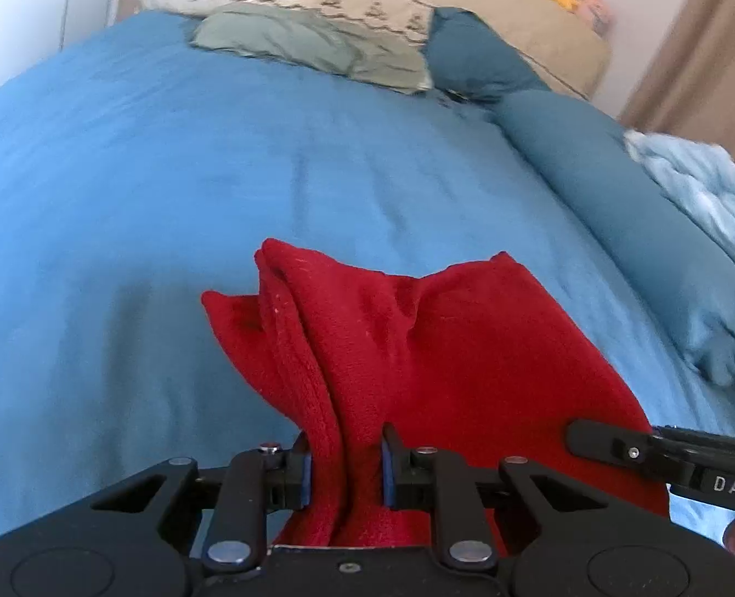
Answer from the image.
Question: depth from camera for pixel [303, 21]
Measure in centimetres. Leave out the unit.
Answer: 93.8

Question: Straight-line distance, pixel [334, 192] to pixel [50, 211]? Measure in centimetres. Leave out the unit.
Answer: 32.8

Question: Need depth of pixel [640, 315] from the camera. Measure in centimetres. Leave out the unit.
Answer: 57.6

Question: Is pixel [334, 192] less than 26 cm away from where the picture was taken? Write 1 for yes and 0 for no.
Answer: 0

